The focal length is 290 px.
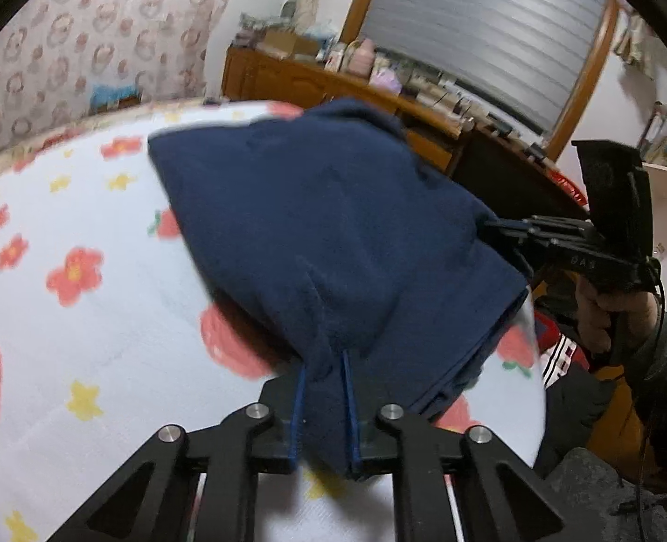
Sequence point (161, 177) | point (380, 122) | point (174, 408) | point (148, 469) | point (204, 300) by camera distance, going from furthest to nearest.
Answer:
1. point (380, 122)
2. point (161, 177)
3. point (204, 300)
4. point (174, 408)
5. point (148, 469)

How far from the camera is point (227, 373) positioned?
0.434 ft

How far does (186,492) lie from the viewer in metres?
0.051

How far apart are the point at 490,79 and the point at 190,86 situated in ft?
6.311

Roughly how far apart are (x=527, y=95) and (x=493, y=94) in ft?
0.650

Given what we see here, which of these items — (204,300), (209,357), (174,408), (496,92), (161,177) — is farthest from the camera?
(496,92)

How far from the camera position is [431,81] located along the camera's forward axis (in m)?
1.348

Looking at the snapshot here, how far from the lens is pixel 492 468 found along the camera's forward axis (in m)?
0.050

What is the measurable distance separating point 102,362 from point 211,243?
3.67 inches

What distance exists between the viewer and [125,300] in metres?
0.136

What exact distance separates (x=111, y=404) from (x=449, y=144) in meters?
1.324

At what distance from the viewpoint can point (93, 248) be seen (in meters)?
0.148

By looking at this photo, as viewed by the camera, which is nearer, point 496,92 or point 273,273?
point 273,273

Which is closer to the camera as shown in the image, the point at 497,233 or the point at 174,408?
the point at 174,408

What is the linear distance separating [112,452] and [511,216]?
34.26 inches

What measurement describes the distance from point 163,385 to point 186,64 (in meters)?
2.192

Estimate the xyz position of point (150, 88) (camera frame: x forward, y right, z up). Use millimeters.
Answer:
(1355, -1200, 1247)

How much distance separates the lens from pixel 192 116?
0.329 m

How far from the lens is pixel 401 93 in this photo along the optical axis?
128.5 centimetres

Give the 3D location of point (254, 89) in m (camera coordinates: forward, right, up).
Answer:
(1.589, -0.510, 1.212)

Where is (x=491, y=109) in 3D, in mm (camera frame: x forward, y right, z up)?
(1216, 857, 887)

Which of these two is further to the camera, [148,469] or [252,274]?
[252,274]

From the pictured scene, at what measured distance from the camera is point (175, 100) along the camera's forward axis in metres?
1.547
